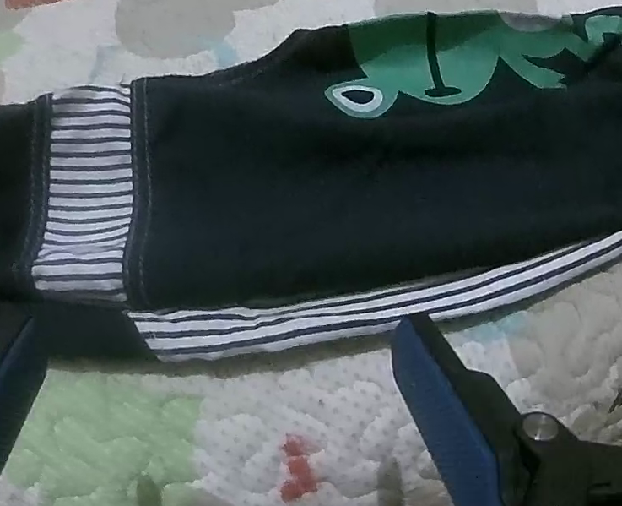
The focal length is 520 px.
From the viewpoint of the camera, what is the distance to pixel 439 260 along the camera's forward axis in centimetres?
20.6

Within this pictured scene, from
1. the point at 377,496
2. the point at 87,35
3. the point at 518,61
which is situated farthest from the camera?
the point at 87,35

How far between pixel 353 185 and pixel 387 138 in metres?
0.028

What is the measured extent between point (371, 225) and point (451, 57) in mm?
109

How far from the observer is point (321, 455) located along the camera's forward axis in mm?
185

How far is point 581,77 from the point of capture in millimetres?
249

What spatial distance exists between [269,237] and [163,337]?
0.185ft

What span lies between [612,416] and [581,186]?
105 mm

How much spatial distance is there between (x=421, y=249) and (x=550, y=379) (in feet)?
0.255

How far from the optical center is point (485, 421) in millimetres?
83

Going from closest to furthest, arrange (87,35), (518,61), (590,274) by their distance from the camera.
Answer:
(590,274) < (518,61) < (87,35)

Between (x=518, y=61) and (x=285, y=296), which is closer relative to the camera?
(x=285, y=296)

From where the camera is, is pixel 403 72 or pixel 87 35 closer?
pixel 403 72

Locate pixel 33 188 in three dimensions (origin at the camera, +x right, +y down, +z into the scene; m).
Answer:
(-0.120, -0.026, 0.202)

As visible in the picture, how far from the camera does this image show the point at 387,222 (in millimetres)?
211

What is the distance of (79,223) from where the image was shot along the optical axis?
20.4 cm

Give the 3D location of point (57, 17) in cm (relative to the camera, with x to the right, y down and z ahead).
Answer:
(-18.7, -17.4, 32.5)

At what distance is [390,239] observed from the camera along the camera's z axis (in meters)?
0.207

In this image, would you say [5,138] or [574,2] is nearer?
[5,138]

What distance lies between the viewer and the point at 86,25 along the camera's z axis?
1.032ft

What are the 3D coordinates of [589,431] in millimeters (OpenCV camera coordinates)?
(119, 77, 188)

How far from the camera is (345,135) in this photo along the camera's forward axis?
22.6cm

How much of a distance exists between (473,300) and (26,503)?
0.641ft
